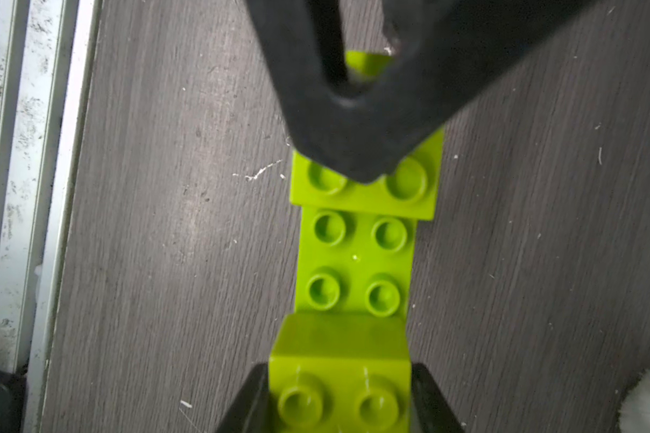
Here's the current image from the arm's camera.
Estimate how far from the lens the lime-green brick located at (341, 407) is. Answer in m. Leave out the unit. 0.079
